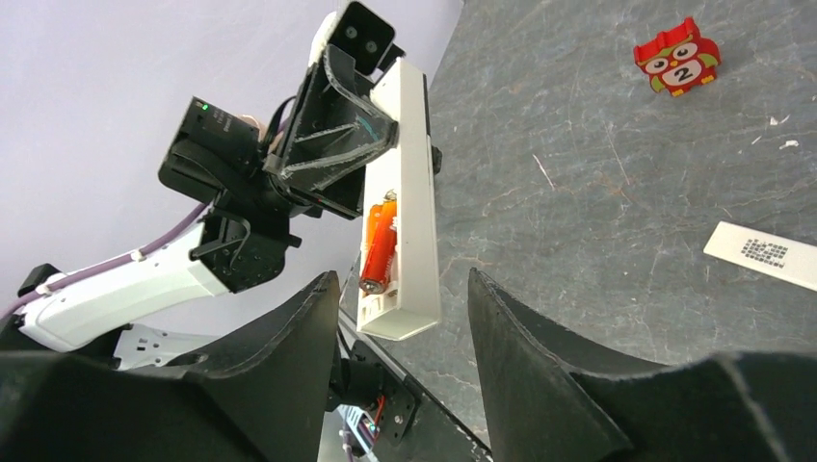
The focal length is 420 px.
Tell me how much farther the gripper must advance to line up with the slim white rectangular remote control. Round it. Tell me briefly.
Still 10 centimeters.
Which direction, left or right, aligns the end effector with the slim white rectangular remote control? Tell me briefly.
Right, as far as I can tell.
